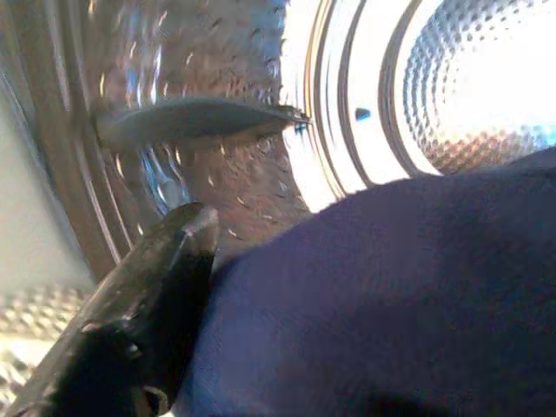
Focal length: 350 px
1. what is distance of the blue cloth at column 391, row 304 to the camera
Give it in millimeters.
56 millimeters
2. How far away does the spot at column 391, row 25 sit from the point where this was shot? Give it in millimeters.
461 millimeters
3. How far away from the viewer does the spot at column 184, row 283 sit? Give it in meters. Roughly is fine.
0.07 meters
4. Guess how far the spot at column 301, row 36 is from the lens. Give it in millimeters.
466 millimeters
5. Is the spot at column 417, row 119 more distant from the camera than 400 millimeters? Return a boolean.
true
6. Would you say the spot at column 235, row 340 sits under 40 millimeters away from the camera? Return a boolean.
false
